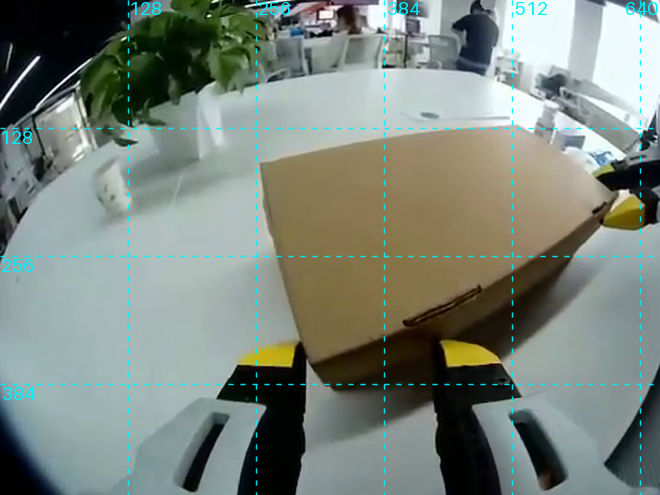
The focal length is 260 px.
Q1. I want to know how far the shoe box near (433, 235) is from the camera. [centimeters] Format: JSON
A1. {"answer_cm": 12.4}

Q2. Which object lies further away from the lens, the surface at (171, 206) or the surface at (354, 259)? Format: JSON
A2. {"answer": "surface at (171, 206)"}

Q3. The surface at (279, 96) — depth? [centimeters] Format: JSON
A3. {"answer_cm": 64.8}

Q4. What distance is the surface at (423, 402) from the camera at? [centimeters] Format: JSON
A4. {"answer_cm": 14.8}

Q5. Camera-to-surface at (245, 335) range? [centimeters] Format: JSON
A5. {"answer_cm": 19.7}

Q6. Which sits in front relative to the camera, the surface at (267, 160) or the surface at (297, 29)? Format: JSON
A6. {"answer": "surface at (267, 160)"}

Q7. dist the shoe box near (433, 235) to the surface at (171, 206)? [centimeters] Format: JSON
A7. {"answer_cm": 35.8}

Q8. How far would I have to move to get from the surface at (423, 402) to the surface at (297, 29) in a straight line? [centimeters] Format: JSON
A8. {"answer_cm": 606.5}

